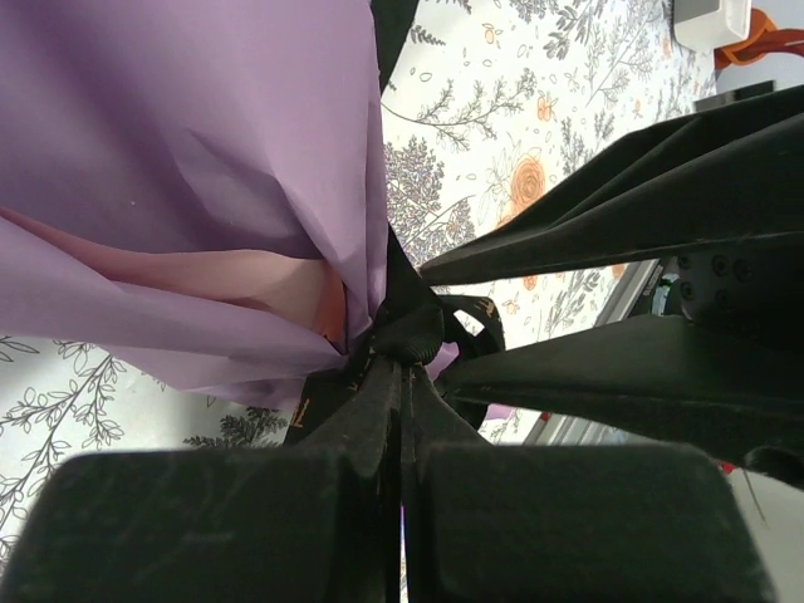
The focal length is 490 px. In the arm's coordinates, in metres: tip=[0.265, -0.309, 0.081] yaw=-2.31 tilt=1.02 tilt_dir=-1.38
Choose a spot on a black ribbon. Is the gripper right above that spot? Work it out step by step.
Black ribbon: at (410, 331)
Going straight down, the gripper lands at: (401, 364)
Error right in the picture ≈ -0.003 m
Error up in the picture ≈ 0.012 m
Picture right, in the arm's axes = (cos(yaw), sin(yaw)) = (cos(-2.31), sin(-2.31)) = (-0.674, -0.739)
Picture up, in the arm's axes = (-sin(yaw), cos(yaw)) = (0.739, -0.674)
Move = error right × picture right + error up × picture up = -0.003 × (-0.674, -0.739) + 0.012 × (0.739, -0.674) = (0.011, -0.006) m
Target = tip + move = (0.265, -0.309) + (0.011, -0.006) = (0.276, -0.315) m
Distance to move = √(0.011² + (-0.006)²) = 0.013 m
Lined up (within 0.02 m)? 0.013 < 0.02, so yes
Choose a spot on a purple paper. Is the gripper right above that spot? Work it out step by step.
Purple paper: at (190, 126)
Going straight down, the gripper lands at: (401, 364)
Error right in the picture ≈ -0.055 m
Error up in the picture ≈ 0.063 m
Picture right, in the arm's axes = (cos(yaw), sin(yaw)) = (cos(-2.31), sin(-2.31)) = (-0.674, -0.739)
Picture up, in the arm's axes = (-sin(yaw), cos(yaw)) = (0.739, -0.674)
Move = error right × picture right + error up × picture up = -0.055 × (-0.674, -0.739) + 0.063 × (0.739, -0.674) = (0.084, -0.002) m
Target = tip + move = (0.265, -0.309) + (0.084, -0.002) = (0.349, -0.311) m
Distance to move = √(0.084² + (-0.002)²) = 0.084 m
Lined up (within 0.02 m)? 0.084 ≥ 0.02, so no
